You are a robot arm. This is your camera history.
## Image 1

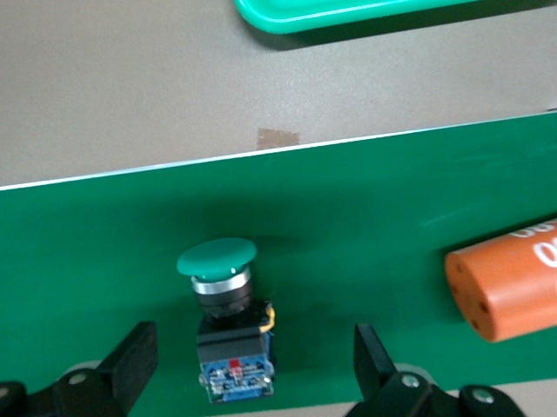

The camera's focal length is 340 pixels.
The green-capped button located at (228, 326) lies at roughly 15.9cm from the camera.
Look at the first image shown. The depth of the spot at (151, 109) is 23.7cm.
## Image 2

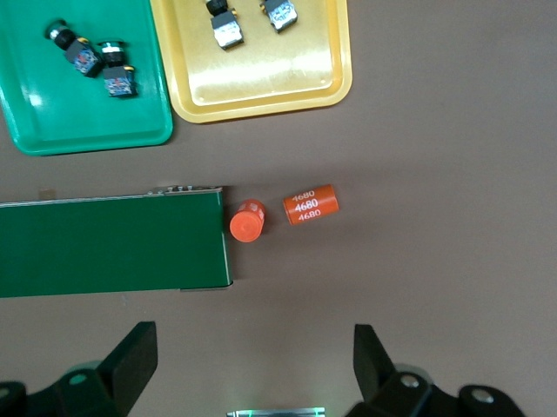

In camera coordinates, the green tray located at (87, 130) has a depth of 53.3cm.
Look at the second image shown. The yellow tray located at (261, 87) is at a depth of 51.1cm.
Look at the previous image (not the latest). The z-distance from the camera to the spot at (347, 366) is 19.0cm.
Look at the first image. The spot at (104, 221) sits 17.8cm from the camera.
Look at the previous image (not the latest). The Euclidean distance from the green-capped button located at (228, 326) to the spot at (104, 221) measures 8.6cm.
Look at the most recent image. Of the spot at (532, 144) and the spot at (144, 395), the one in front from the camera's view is the spot at (532, 144).
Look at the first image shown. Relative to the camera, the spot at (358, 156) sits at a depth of 17.1cm.
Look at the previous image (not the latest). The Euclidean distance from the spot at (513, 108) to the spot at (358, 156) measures 14.5cm.
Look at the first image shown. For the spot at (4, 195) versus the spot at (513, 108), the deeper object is the spot at (513, 108).
